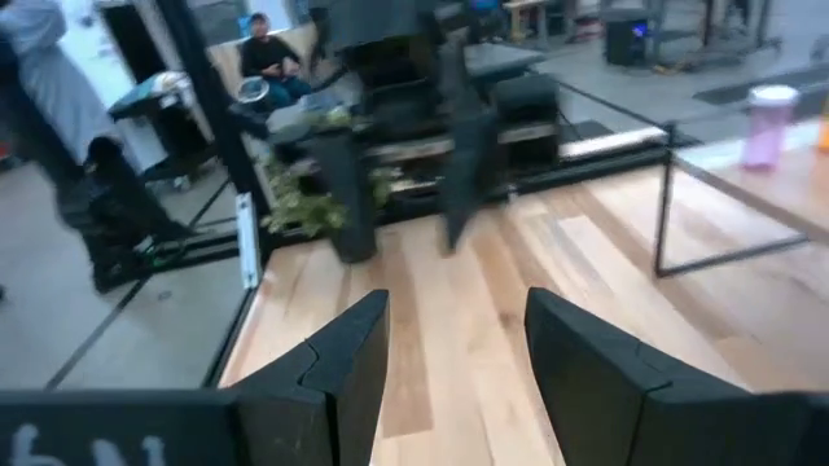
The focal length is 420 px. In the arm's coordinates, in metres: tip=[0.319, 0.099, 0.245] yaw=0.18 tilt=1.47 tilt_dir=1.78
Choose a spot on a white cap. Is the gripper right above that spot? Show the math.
White cap: at (767, 96)
Going straight down, the gripper lands: below the image
Offset right in the image ≈ 0.260 m
Offset up in the image ≈ 0.252 m
Image right, in the arm's axes = (cos(yaw), sin(yaw)) = (cos(0.18), sin(0.18)) = (0.984, 0.179)
Image up, in the arm's axes = (-sin(yaw), cos(yaw)) = (-0.179, 0.984)
Move = offset right · image right + offset up · image up = 0.260 · (0.984, 0.179) + 0.252 · (-0.179, 0.984) = (0.211, 0.295) m
Target = tip + move = (0.319, 0.099) + (0.211, 0.295) = (0.530, 0.394) m
Distance to move = √(0.211² + 0.295²) = 0.363 m
Lined up (within 0.02 m)? 0.363 ≥ 0.02, so no
